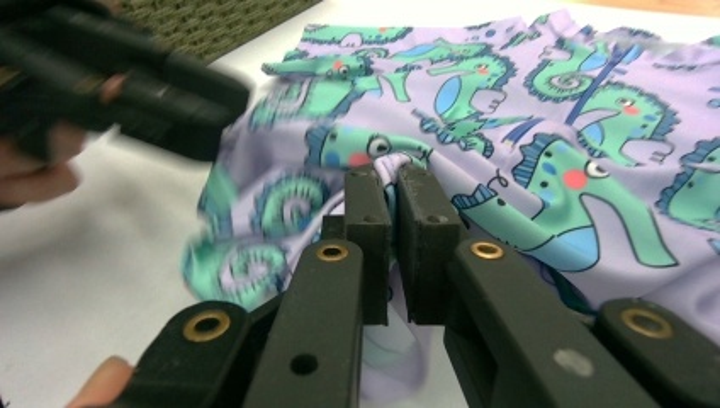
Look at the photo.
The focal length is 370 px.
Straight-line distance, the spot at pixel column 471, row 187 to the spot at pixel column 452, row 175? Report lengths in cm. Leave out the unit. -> 0.9
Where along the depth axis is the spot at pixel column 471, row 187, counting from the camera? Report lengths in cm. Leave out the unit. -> 12.1
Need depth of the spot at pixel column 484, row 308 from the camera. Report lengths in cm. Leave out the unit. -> 6.1
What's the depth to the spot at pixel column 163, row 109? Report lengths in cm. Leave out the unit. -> 13.4
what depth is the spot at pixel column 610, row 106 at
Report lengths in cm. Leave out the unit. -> 22.4
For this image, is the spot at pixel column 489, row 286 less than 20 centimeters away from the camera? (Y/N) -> Y.
